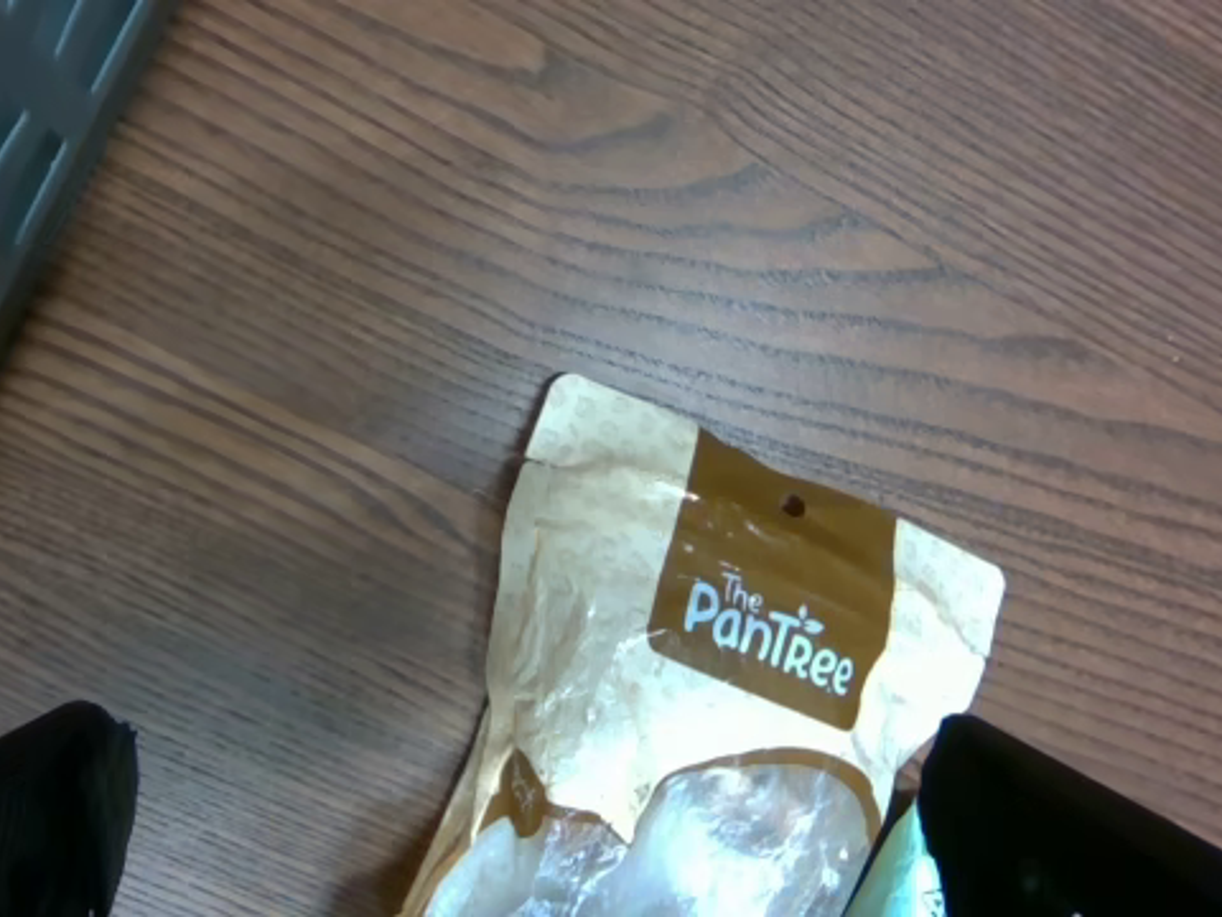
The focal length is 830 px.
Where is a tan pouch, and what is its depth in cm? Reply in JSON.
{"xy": [744, 627], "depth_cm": 21.6}
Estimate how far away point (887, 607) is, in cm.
23.1
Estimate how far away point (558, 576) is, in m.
0.213
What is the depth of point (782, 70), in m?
0.235
